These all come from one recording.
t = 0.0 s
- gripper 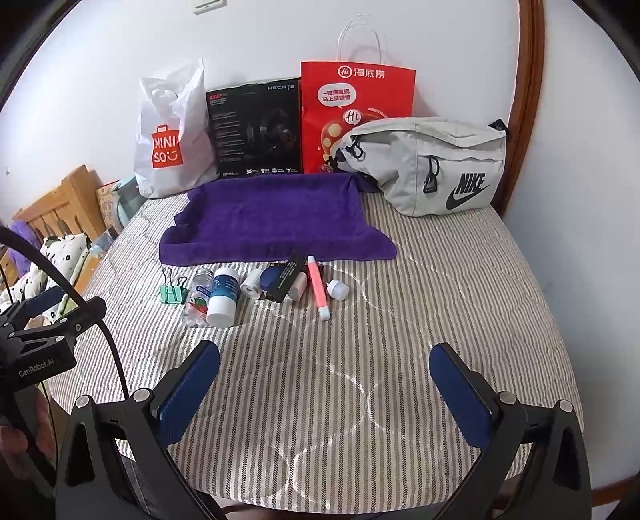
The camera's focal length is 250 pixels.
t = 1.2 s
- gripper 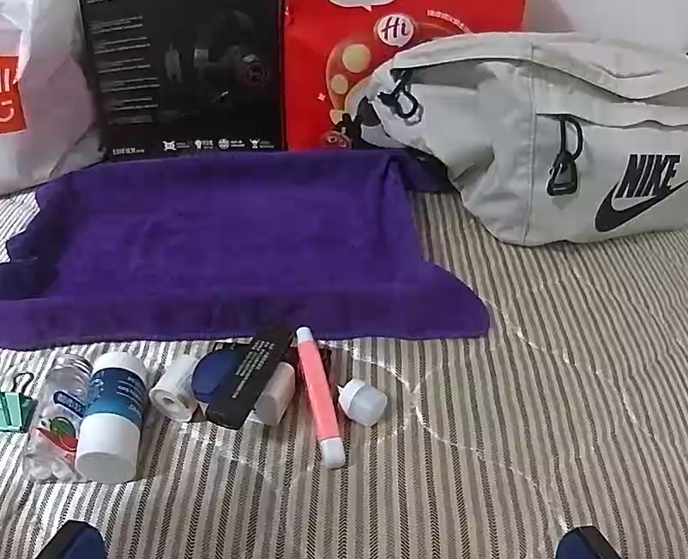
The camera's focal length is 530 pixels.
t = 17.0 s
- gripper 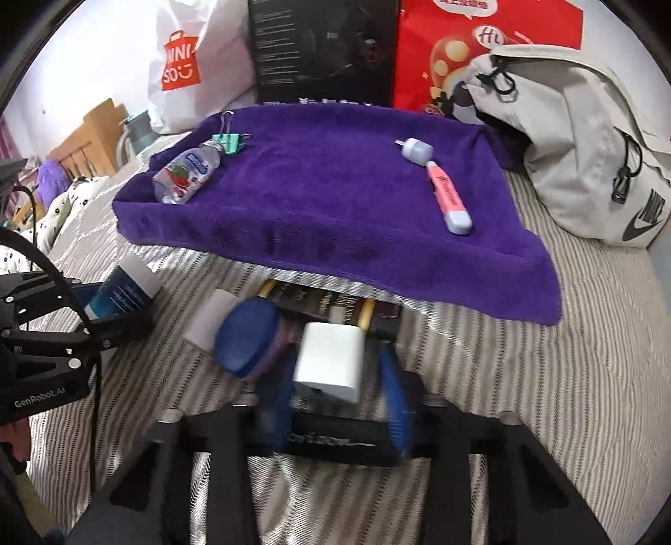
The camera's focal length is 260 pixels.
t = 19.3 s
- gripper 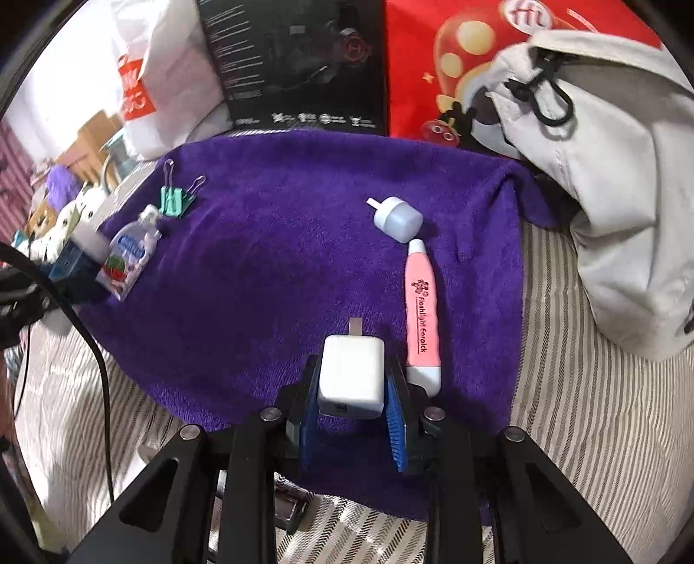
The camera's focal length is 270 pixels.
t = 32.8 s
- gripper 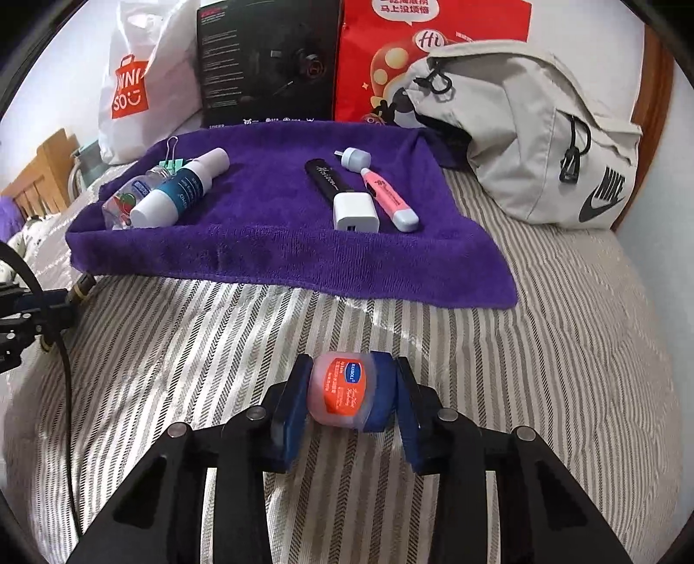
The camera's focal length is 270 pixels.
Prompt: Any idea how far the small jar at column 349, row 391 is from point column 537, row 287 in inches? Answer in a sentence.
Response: The segment joining the small jar at column 349, row 391 and point column 537, row 287 has a length of 6.6 in.

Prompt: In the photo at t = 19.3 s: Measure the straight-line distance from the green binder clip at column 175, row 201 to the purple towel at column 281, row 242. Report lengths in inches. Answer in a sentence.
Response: The green binder clip at column 175, row 201 and the purple towel at column 281, row 242 are 5.1 in apart.

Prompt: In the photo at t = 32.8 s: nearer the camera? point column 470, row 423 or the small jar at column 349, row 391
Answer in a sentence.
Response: When point column 470, row 423 and the small jar at column 349, row 391 are compared by distance to the camera, the closer is point column 470, row 423.

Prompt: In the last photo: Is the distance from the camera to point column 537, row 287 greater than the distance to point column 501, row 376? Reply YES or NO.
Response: YES

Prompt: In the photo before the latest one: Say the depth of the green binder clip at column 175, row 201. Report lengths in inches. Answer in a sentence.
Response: Looking through the camera, the green binder clip at column 175, row 201 is about 7.7 in away.

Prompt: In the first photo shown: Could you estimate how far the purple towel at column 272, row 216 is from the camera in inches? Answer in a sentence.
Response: The photo places the purple towel at column 272, row 216 at a depth of 17.1 in.

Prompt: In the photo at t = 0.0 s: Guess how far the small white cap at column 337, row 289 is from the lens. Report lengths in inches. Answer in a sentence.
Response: The z-distance from the camera to the small white cap at column 337, row 289 is 12.0 in.

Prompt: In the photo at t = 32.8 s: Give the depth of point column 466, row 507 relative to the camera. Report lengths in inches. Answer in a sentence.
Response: The z-distance from the camera to point column 466, row 507 is 1.6 in.

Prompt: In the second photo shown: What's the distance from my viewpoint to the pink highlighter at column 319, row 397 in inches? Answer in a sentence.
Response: The pink highlighter at column 319, row 397 appears at a camera distance of 11.5 in.

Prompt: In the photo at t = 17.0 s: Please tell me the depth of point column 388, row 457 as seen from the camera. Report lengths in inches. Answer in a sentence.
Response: The distance between the lens and point column 388, row 457 is 3.4 in.

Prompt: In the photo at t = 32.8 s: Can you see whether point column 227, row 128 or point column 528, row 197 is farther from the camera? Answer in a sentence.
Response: Of point column 227, row 128 and point column 528, row 197, the more remote from the camera is point column 227, row 128.

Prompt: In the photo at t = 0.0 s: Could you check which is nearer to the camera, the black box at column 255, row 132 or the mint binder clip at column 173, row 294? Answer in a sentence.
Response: Comparing the black box at column 255, row 132 with the mint binder clip at column 173, row 294, the nearer to the camera is the mint binder clip.

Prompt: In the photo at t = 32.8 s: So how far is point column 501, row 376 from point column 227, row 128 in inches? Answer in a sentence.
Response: Point column 227, row 128 lies at a distance from point column 501, row 376 of about 14.3 in.

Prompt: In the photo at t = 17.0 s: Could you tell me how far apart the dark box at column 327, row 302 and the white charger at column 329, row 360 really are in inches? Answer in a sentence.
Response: The Euclidean distance from the dark box at column 327, row 302 to the white charger at column 329, row 360 measures 1.5 in.

